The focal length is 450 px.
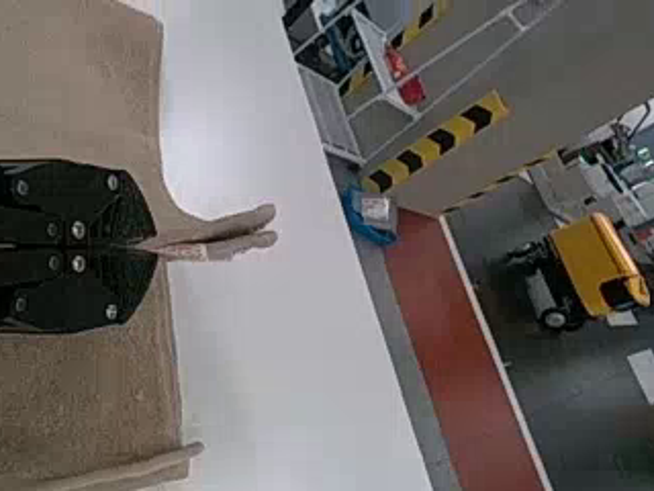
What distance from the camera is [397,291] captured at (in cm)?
233.8

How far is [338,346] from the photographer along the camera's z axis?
1.502ft

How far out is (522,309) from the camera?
3.596 meters

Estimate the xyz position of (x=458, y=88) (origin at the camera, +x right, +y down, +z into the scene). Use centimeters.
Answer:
(60.6, -72.2, 207.1)

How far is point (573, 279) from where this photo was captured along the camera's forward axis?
3.525m

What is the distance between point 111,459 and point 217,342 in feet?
0.382

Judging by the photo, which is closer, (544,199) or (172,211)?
(172,211)

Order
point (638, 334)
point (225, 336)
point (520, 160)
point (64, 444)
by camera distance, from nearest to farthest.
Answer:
1. point (64, 444)
2. point (225, 336)
3. point (520, 160)
4. point (638, 334)

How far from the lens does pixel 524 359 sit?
10.406 feet

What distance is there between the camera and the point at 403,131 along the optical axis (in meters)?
2.234

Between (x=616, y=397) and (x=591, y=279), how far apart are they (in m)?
1.730

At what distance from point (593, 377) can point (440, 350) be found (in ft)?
8.613

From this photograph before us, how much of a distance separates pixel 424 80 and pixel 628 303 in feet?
7.960

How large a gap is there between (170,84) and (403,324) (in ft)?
6.421

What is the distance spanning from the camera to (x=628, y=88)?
2.104 metres

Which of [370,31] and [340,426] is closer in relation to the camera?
[340,426]

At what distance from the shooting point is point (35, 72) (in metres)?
0.334

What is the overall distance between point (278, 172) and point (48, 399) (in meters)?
0.340

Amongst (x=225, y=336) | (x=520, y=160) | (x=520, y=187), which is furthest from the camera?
(x=520, y=187)

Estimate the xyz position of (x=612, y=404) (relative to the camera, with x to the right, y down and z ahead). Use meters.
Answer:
(2.619, 1.459, 4.189)

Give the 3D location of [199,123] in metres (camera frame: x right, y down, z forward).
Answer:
(-0.134, -0.128, 0.459)

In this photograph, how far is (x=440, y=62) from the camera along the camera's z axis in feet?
7.057
